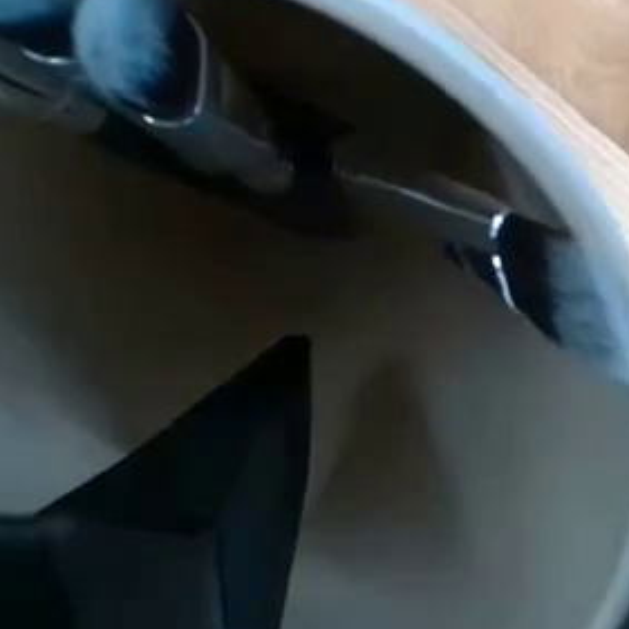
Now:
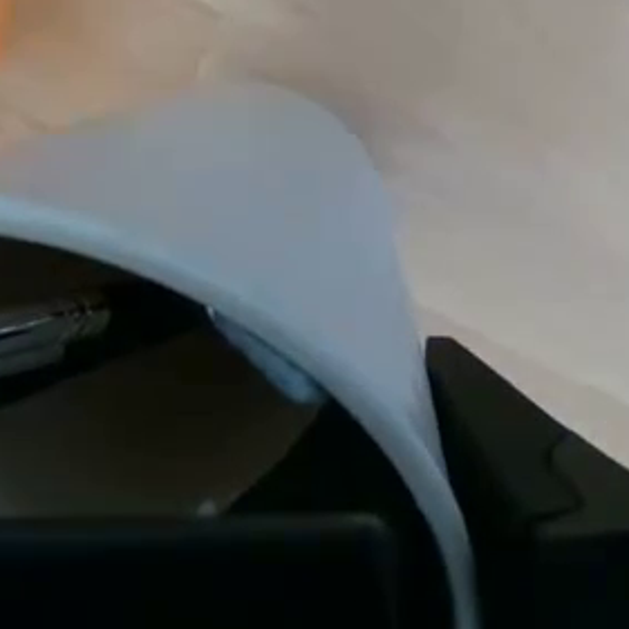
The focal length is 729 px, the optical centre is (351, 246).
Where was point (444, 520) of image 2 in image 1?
on the gripper
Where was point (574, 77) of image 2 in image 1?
out of view
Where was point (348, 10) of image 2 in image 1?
out of view
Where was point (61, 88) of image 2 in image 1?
out of view
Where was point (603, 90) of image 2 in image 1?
out of view
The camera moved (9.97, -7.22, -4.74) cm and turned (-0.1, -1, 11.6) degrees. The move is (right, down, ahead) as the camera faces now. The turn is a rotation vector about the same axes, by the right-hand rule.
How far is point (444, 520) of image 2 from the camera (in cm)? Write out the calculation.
Same point in image 1: it moves with the camera, so can't triangulate
Estimated depth ≈ 6.7 cm
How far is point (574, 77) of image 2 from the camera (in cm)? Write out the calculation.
Same point in image 1: out of view, so can't triangulate
Estimated depth ≈ 17.5 cm
